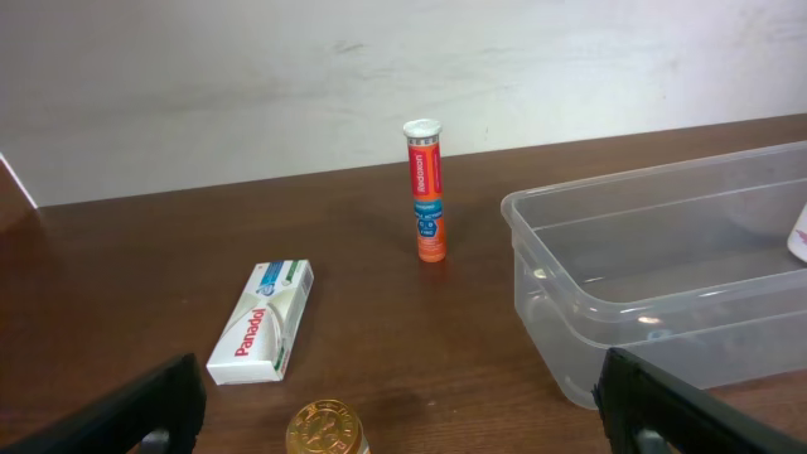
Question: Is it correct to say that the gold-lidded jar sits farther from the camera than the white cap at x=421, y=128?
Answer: no

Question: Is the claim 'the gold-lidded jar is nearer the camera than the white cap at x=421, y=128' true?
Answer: yes

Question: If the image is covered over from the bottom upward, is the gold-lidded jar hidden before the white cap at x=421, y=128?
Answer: yes

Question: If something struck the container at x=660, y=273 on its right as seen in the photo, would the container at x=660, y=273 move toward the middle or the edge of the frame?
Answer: the middle

